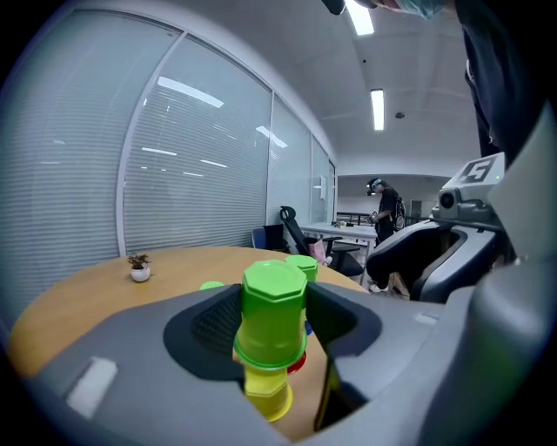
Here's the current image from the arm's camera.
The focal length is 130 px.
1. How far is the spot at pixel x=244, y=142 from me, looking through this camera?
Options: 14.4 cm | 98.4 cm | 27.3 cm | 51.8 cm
98.4 cm
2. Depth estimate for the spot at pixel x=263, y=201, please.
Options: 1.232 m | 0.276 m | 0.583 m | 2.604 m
1.232 m
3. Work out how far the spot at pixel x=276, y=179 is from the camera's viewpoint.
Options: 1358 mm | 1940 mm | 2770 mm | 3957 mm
1358 mm
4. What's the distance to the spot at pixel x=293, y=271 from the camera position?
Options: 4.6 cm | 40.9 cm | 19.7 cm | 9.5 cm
9.5 cm
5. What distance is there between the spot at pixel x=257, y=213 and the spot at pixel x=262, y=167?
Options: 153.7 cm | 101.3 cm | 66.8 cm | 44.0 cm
44.0 cm
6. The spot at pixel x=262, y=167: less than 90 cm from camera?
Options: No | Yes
No
